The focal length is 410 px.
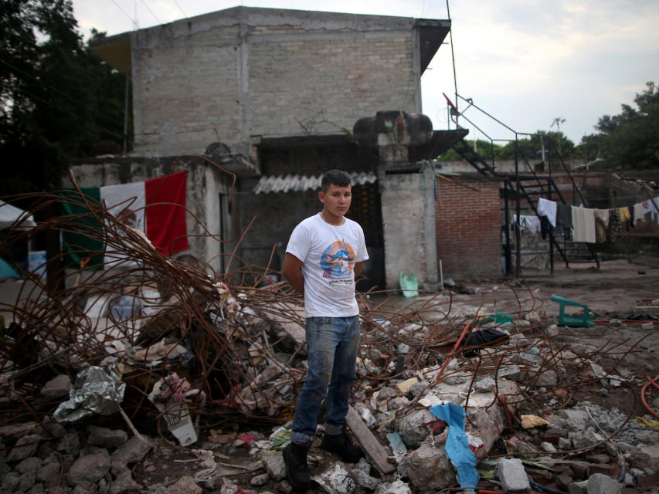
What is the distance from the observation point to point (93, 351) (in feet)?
11.3

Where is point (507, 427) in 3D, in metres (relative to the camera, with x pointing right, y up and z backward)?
(1.17, -1.19, -2.64)

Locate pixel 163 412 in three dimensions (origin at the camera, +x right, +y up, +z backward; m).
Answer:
(-1.13, -1.13, -2.79)

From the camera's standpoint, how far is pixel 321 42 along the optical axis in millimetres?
11642

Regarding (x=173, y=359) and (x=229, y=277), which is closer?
(x=173, y=359)

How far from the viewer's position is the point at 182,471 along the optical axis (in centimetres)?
257

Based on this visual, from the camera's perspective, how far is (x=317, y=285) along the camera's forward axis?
7.62 feet

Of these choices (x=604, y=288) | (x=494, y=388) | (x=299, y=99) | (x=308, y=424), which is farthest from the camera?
(x=299, y=99)

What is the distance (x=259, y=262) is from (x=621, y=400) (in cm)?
910

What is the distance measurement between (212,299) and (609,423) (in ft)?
9.70

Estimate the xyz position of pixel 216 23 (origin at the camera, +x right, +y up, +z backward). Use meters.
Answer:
(-3.25, 6.45, -11.81)

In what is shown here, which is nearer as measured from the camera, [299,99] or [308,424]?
[308,424]

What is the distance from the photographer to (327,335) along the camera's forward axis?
2265mm

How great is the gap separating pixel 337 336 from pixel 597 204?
21264 mm

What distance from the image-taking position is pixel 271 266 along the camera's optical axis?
1017 cm

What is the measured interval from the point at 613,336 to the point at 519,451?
8.49 ft

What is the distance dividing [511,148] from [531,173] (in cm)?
2497

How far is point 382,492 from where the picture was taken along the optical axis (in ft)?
7.00

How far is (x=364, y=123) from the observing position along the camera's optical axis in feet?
27.4

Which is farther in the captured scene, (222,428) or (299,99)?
(299,99)

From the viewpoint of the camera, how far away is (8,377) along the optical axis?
324 cm

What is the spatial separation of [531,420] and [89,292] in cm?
372

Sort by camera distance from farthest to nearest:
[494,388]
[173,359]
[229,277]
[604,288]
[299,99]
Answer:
[299,99] > [604,288] > [229,277] > [173,359] > [494,388]
